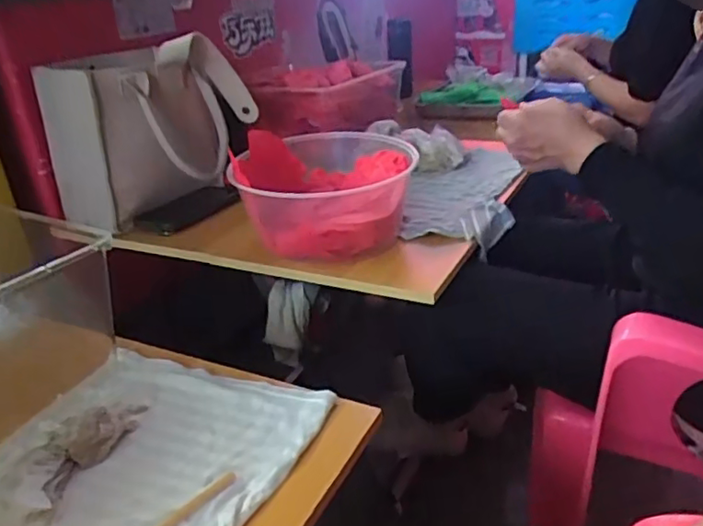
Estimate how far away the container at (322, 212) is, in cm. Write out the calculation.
Opposite edges: (226, 171), (413, 171)
Physical size ≈ 23.5 cm
Apparent size = 413 − 226 = 187 px
Focal length ≈ 600 px
Distance = focal length × physical size ÷ apparent size = 600 × 23.5 ÷ 187 = 75.4 cm
